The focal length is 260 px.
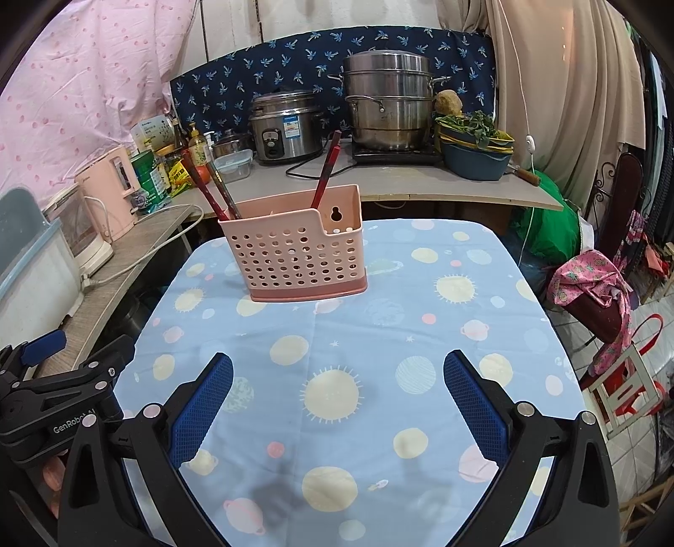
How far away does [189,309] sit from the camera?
1.314 feet

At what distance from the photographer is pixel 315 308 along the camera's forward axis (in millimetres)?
373

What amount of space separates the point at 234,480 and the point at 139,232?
0.635m

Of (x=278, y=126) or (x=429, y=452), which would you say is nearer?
(x=429, y=452)

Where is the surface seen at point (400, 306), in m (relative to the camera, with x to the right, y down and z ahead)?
(0.086, 0.033, 0.357)

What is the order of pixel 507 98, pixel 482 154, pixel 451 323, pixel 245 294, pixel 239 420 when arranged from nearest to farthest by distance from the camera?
pixel 239 420 < pixel 451 323 < pixel 245 294 < pixel 482 154 < pixel 507 98

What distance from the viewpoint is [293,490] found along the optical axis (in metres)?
0.193

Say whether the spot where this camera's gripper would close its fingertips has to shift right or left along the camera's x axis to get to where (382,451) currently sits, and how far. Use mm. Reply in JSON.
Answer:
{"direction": "right", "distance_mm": 42}

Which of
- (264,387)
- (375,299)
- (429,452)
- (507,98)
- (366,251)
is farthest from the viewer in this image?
(507,98)

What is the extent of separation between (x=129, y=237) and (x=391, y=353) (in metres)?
0.692

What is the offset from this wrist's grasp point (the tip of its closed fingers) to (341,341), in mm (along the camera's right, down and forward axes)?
(1, 38, 197)

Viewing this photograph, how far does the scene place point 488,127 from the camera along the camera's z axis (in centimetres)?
51.8

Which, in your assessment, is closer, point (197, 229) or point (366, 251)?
point (366, 251)

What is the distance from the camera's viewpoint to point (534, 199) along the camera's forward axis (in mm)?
551

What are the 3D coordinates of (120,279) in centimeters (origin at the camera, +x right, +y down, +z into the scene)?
(-43.3, -0.6, 38.2)

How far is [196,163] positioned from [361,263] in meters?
0.916

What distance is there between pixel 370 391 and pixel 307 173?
64.3 cm

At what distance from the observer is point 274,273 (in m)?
0.360

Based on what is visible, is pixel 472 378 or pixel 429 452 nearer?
pixel 472 378

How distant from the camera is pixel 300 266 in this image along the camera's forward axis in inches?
13.80

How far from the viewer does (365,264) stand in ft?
1.424

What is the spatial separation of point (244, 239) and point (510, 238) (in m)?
0.889

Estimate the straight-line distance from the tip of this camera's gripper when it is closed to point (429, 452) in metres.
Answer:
0.178

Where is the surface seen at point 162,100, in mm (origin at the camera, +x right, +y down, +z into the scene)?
(-814, -840, 768)

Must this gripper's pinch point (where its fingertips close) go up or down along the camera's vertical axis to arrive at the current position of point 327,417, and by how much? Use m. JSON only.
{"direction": "down", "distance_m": 0.108}

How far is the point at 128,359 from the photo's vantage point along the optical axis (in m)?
0.126

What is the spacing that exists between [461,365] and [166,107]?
1.440 metres
